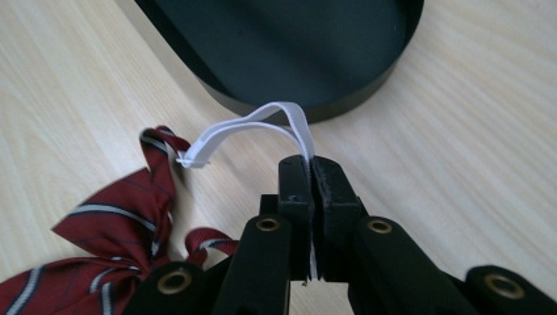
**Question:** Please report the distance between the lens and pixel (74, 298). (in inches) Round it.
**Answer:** 6

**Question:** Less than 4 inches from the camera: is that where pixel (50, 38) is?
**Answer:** no

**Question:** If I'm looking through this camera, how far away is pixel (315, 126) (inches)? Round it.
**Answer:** 7

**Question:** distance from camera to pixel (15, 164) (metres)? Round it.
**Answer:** 0.19

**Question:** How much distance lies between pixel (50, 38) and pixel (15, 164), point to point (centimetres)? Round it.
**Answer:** 10

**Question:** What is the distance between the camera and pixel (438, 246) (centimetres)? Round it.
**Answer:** 16

